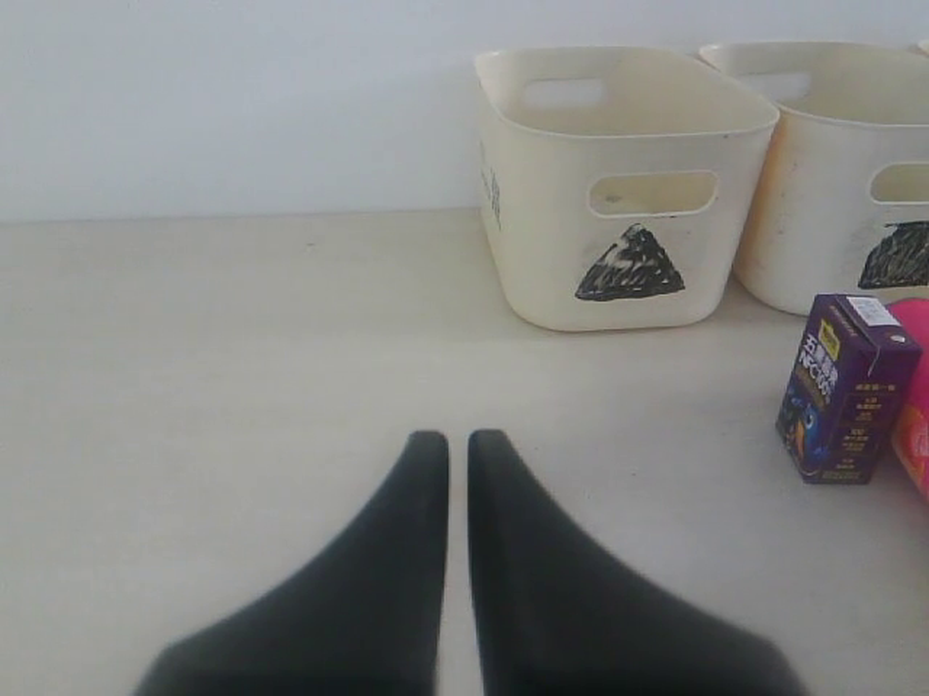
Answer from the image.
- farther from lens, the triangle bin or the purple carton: The triangle bin.
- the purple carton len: 9.9 centimetres.
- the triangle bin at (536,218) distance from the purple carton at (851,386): 20.2 centimetres.
